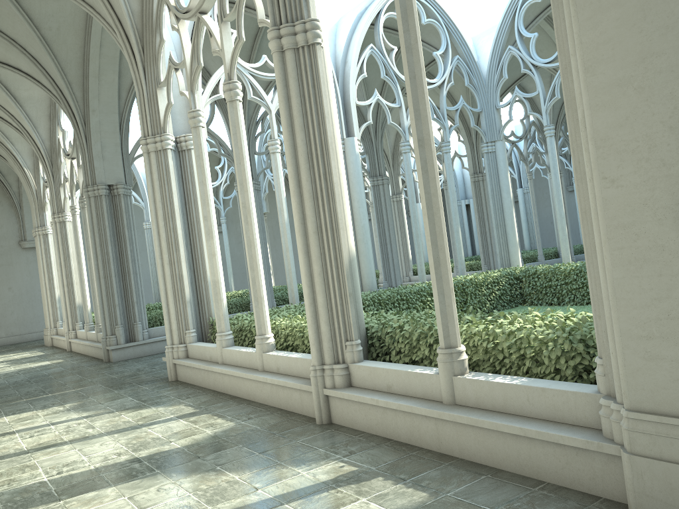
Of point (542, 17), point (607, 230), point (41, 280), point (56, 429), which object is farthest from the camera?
point (41, 280)

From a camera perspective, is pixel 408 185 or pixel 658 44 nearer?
pixel 658 44

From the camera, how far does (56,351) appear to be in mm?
17778

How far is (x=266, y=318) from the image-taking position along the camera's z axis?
24.5ft

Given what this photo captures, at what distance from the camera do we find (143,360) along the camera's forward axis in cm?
1285

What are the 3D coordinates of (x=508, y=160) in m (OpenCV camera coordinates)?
(6.44, -3.57, 22.35)

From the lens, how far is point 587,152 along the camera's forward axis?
11.2ft

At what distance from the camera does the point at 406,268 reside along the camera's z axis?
2475 centimetres

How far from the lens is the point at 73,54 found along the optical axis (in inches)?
505

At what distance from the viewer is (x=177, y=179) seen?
988 centimetres

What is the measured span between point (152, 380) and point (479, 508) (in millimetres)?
7684

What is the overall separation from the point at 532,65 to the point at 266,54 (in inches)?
260

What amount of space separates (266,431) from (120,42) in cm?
716

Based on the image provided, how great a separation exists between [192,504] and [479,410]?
2226mm

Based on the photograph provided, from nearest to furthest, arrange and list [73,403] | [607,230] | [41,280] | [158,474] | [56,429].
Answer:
[607,230]
[158,474]
[56,429]
[73,403]
[41,280]

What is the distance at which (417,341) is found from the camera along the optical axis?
18.9ft

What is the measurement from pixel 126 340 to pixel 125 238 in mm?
2395

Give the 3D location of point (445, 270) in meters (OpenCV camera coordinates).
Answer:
(0.85, 0.13, 4.74)

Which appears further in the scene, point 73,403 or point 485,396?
point 73,403

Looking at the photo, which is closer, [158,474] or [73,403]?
[158,474]

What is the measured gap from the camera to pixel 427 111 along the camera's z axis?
474 centimetres

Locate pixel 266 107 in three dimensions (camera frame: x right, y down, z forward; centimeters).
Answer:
(-139, -278, 1112)

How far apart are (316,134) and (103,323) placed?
31.6ft
